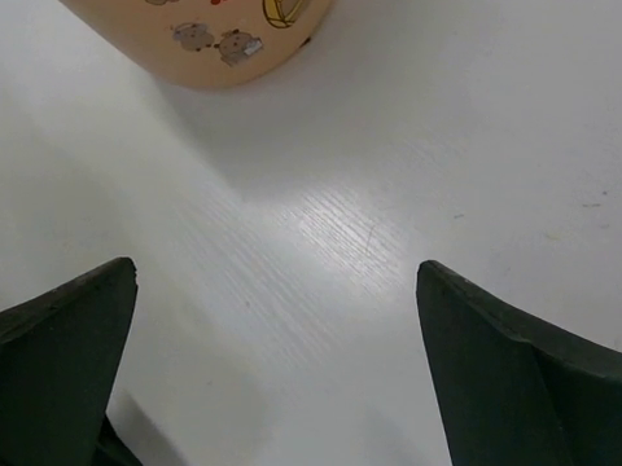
Find which of the spot at pixel 450,199 and the spot at pixel 209,136 lies farther from the camera. Answer: the spot at pixel 209,136
How far is the spot at pixel 88,100 from where the picture was taken? Answer: 47.2 centimetres
Range to the spot at pixel 1,136? Answer: 49.3 centimetres
What is the depth separation between the spot at pixel 504,369 and the spot at pixel 239,310, the farther of the two? Answer: 28.5 centimetres
Is the spot at pixel 73,396 nearer than 15 centimetres to the camera or not? Answer: yes
Say how far the spot at pixel 450,199 is from the spot at pixel 88,100. Answer: 34.7 centimetres
